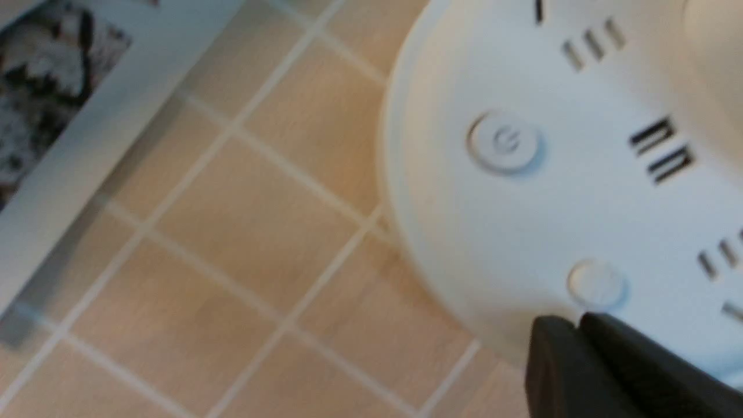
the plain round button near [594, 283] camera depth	13 cm
